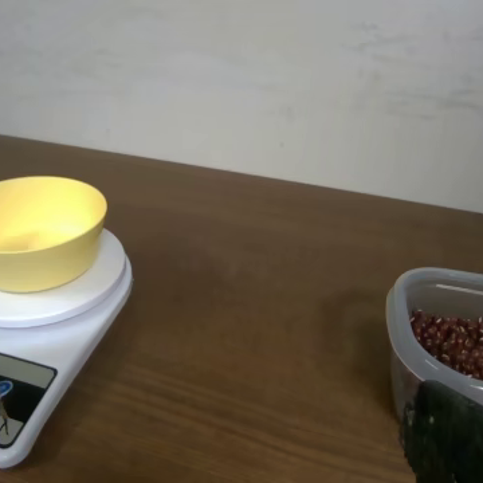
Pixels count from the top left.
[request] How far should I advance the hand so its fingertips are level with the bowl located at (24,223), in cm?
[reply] around 28.3 centimetres
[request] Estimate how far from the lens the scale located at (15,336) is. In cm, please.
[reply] around 30.7 centimetres
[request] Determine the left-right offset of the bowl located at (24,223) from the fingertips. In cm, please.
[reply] left: 16.3 centimetres
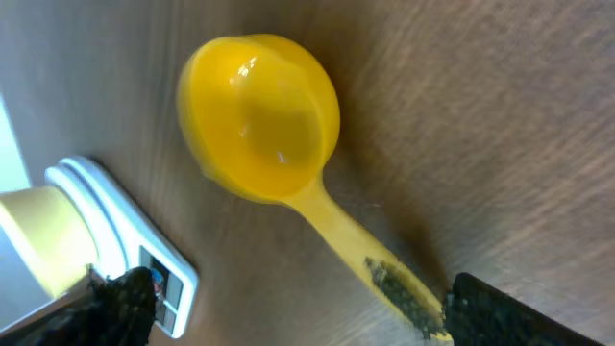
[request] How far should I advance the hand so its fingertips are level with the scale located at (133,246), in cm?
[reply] around 16.6 centimetres
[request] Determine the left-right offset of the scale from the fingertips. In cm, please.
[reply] left: 16.5 centimetres
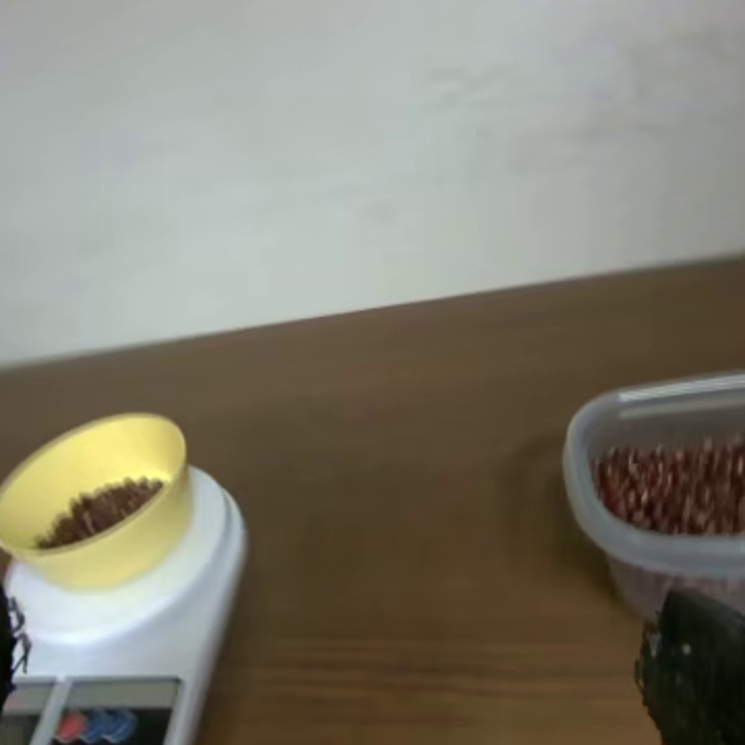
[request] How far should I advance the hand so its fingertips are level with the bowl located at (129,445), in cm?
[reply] around 31.6 centimetres
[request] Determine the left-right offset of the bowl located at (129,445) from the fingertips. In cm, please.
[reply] left: 14.2 centimetres
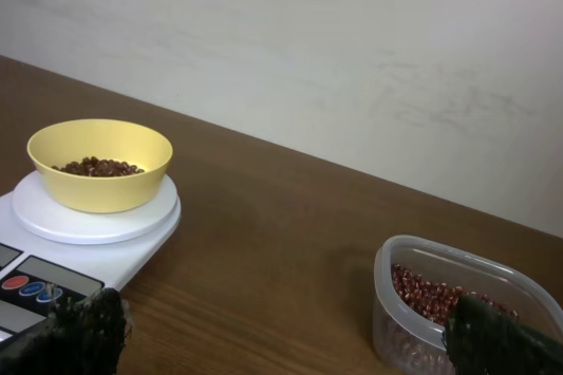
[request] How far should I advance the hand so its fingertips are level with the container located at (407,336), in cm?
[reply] around 11.4 centimetres
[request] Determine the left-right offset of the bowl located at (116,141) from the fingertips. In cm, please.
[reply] left: 19.1 centimetres
